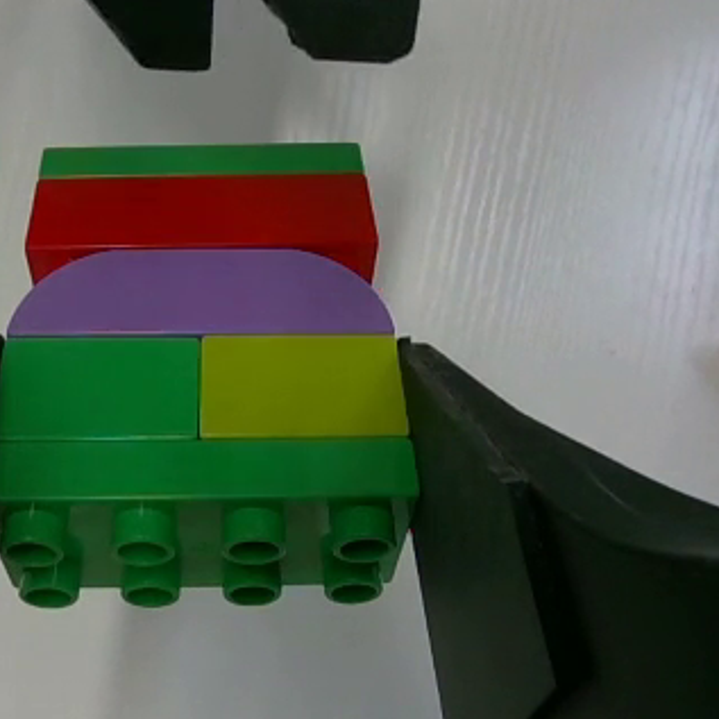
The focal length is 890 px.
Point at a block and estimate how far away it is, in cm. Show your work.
Location: (266, 386)
Opposite edges: (200, 387), (402, 387)
Size in pixels = 402 - 200 = 202 px
Actual size ~ 3.1 cm
Distance from the camera = focal length * actual size / size in pixels = 890 * 3.1 / 202 = 13.7 cm
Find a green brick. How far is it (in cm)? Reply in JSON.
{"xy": [64, 388], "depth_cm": 13.5}
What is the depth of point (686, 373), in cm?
28.4
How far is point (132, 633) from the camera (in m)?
0.291
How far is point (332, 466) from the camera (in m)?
0.126
